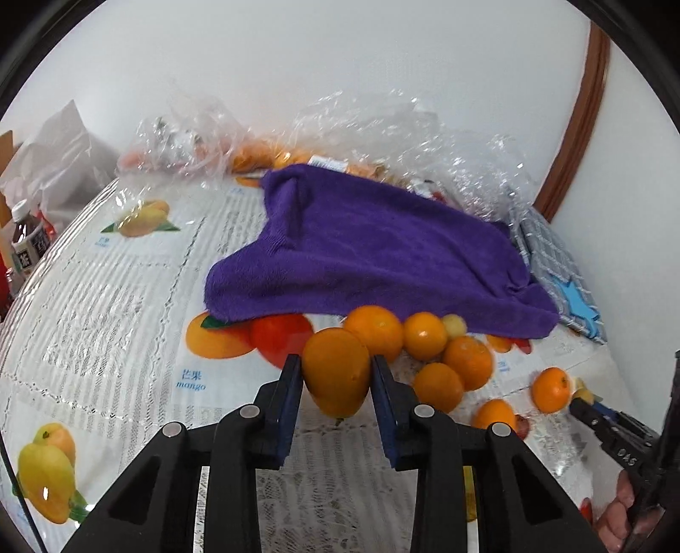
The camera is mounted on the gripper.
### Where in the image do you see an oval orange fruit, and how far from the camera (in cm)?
(337, 371), 10.5 centimetres

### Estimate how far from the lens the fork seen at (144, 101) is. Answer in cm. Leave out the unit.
Not in frame.

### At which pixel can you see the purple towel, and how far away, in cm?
(374, 255), 25.1 centimetres

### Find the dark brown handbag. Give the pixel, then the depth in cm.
Not in view.

